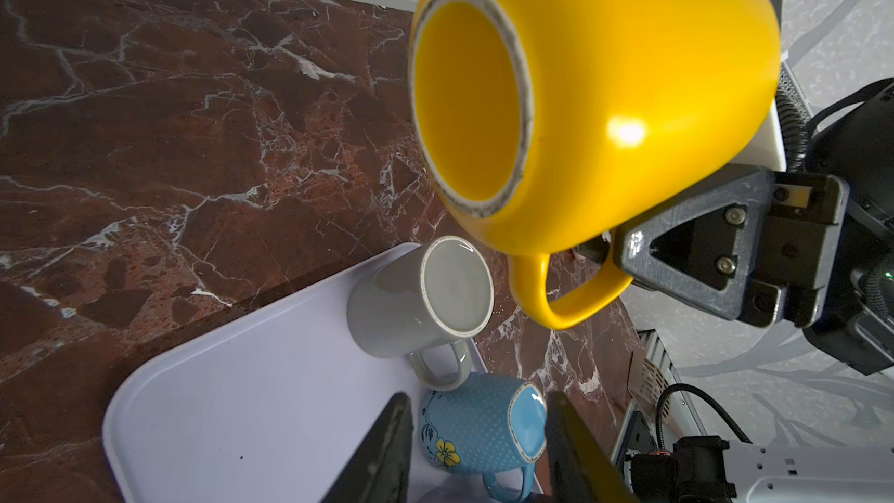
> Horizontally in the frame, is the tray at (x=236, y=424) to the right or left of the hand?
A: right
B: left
B
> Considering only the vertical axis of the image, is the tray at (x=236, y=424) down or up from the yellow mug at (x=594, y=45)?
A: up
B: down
B
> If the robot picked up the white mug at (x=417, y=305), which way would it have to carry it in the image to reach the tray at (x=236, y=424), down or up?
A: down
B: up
A
